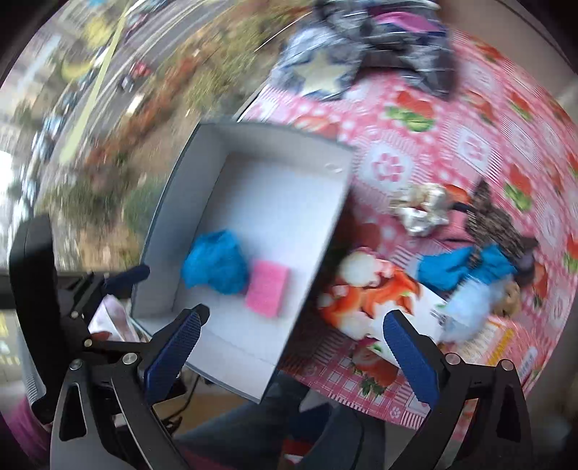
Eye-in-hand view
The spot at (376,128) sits 289 millimetres from the camera.
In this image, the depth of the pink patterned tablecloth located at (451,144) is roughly 260 millimetres.
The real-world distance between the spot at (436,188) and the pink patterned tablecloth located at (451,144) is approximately 140 millimetres.
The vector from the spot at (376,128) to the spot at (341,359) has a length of 343 millimetres.
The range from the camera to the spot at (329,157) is 237 millimetres.
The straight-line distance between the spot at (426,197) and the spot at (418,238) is 60 millimetres.
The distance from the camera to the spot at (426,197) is 235 millimetres.
